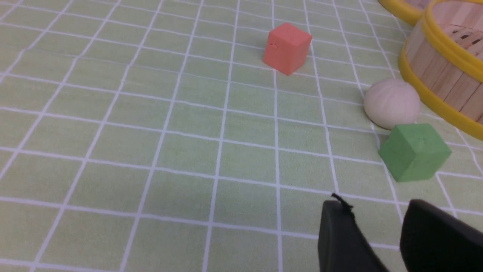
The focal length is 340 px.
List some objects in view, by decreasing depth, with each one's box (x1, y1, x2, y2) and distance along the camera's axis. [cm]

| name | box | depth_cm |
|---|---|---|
| red block | [263, 23, 312, 76] | 35.0 |
| yellow rimmed basket | [399, 0, 483, 141] | 35.0 |
| white round object | [364, 78, 420, 130] | 31.7 |
| green block | [378, 124, 452, 182] | 26.7 |

